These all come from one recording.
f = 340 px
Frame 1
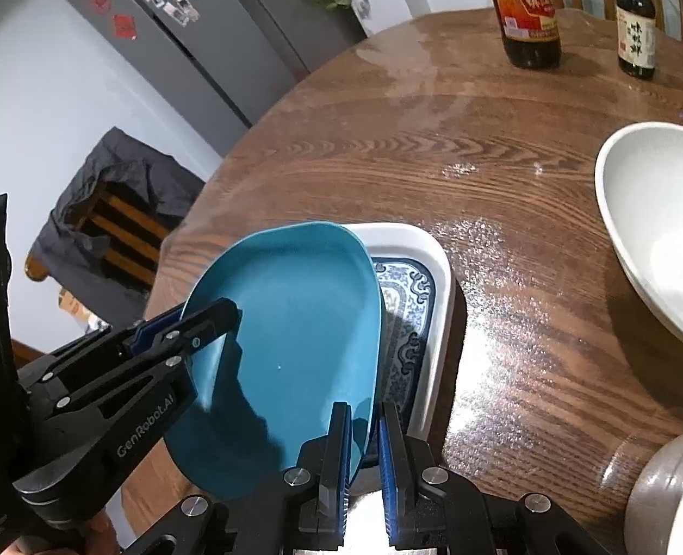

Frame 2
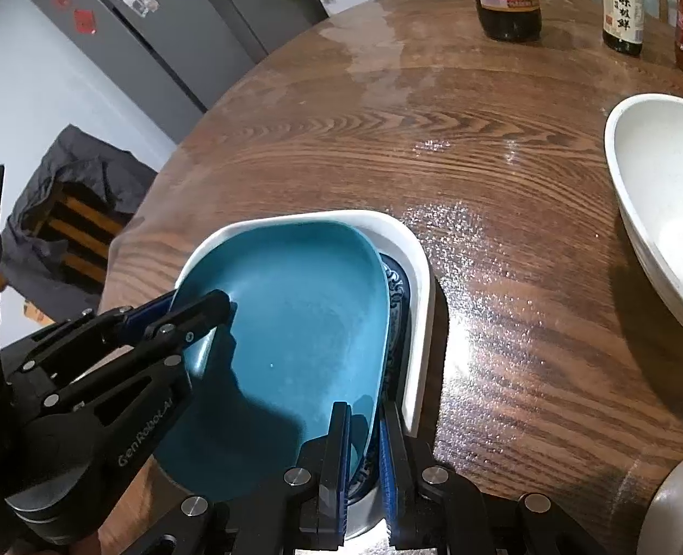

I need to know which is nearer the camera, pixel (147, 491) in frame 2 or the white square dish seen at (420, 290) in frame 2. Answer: white square dish seen at (420, 290) in frame 2
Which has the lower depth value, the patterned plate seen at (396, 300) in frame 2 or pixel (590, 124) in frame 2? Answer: patterned plate seen at (396, 300) in frame 2
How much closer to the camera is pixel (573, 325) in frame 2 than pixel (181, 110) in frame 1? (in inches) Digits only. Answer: 52.6
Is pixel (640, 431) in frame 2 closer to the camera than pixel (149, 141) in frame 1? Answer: yes
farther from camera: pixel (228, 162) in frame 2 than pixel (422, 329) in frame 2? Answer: yes
